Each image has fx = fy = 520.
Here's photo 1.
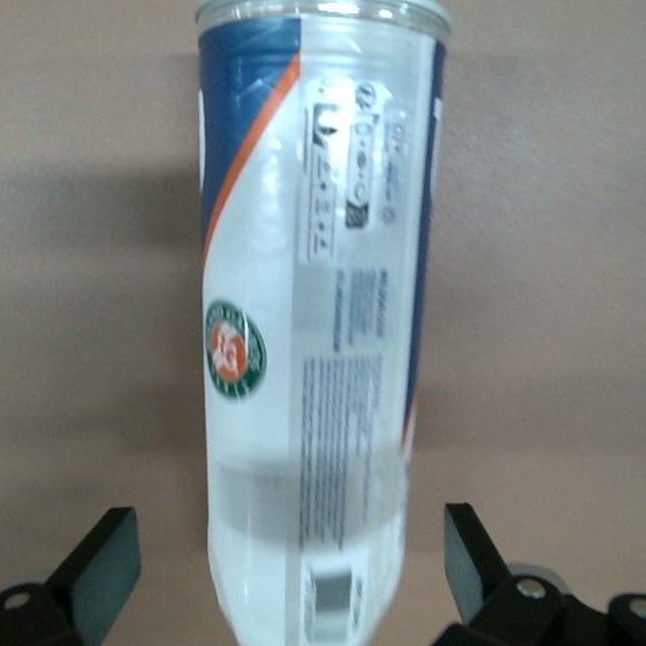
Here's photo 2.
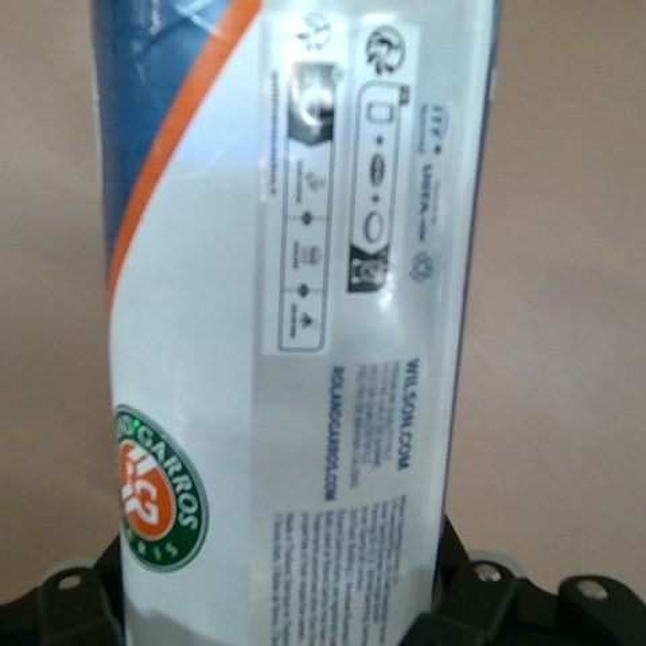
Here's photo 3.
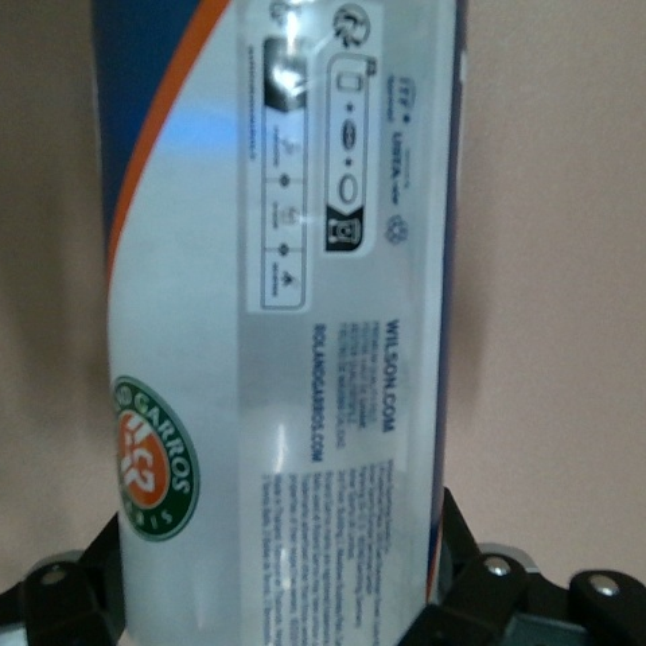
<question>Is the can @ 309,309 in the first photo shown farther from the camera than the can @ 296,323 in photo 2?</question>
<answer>yes</answer>
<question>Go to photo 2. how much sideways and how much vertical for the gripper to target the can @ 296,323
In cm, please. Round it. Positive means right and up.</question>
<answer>(+1, +7)</answer>
